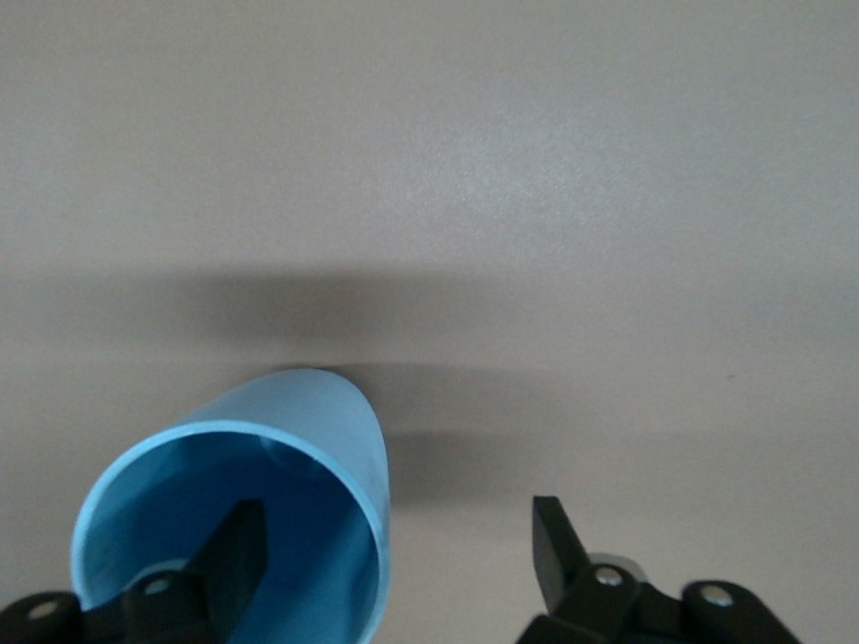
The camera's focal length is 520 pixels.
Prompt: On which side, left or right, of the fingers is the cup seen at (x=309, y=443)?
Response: Left.

